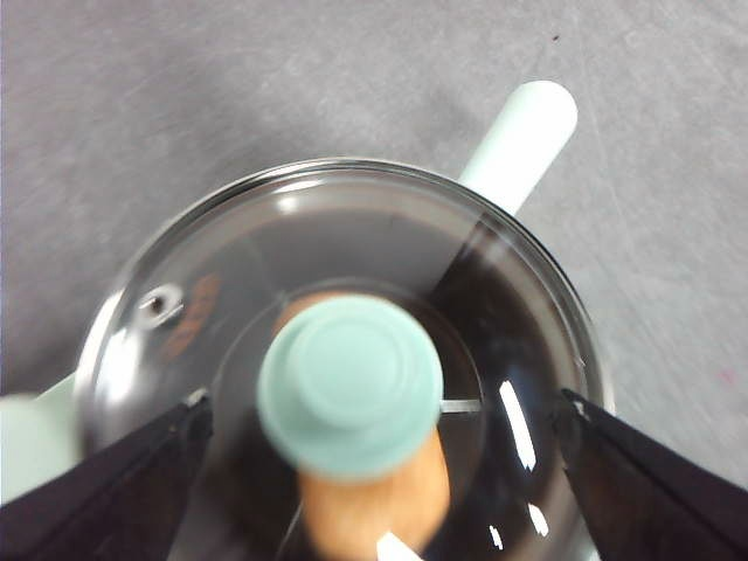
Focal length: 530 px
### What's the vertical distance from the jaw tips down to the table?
approximately 18.2 centimeters

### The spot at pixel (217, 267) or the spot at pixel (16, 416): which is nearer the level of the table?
the spot at pixel (16, 416)

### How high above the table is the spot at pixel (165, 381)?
approximately 12.6 centimeters

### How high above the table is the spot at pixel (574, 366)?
approximately 13.4 centimeters

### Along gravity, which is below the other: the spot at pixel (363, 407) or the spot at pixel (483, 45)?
the spot at pixel (483, 45)

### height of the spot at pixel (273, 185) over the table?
approximately 14.2 centimeters

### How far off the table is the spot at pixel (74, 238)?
approximately 0.0 centimeters

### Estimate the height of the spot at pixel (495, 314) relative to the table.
approximately 12.2 centimeters

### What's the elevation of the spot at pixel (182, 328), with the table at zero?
approximately 12.9 centimeters

